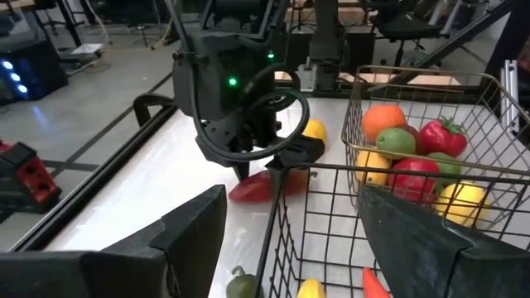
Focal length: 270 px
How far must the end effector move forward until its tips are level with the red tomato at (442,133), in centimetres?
31.4 centimetres
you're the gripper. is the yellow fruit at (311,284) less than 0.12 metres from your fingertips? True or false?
false
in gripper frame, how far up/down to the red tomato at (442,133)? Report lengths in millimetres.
63 millimetres down
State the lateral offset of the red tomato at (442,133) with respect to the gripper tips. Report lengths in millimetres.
269 millimetres to the right
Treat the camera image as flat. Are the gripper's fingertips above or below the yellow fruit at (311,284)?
above
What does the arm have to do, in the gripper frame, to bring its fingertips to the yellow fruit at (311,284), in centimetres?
3.3 centimetres to the right, 15.9 centimetres down and 10.8 centimetres forward
